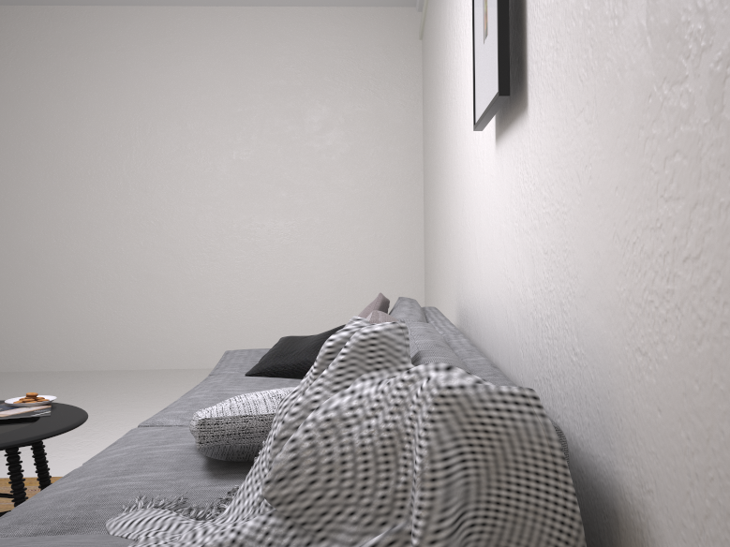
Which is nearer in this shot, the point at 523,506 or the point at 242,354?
the point at 523,506

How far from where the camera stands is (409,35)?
24.2 ft

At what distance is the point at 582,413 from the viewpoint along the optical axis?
1.47m

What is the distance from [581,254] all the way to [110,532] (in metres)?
0.98

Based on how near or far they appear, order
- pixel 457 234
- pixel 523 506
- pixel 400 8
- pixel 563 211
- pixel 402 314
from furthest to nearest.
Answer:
pixel 400 8
pixel 457 234
pixel 402 314
pixel 563 211
pixel 523 506

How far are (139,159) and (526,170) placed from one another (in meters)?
5.99

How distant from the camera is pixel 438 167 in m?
5.36

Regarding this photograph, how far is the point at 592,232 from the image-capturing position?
138 centimetres

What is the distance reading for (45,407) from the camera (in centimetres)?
295

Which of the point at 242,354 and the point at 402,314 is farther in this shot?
the point at 242,354

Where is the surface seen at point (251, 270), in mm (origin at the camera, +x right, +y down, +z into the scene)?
(-1000, -31, 7460)

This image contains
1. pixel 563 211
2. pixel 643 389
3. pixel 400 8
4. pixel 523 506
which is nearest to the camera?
pixel 643 389

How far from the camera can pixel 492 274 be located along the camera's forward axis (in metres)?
2.70

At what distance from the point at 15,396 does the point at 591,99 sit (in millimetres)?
5690

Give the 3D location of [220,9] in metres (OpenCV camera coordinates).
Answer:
(-1.28, -2.35, 7.42)

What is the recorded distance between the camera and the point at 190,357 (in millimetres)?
7486

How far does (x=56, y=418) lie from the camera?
2.78m

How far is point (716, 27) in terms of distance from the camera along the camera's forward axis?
841 mm

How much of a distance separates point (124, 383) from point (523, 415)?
5.90m

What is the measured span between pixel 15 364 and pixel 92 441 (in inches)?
133

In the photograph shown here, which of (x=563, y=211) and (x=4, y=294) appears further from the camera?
(x=4, y=294)

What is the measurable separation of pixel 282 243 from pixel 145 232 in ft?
3.94

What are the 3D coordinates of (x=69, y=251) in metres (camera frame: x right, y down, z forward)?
(-2.58, -0.20, 7.50)
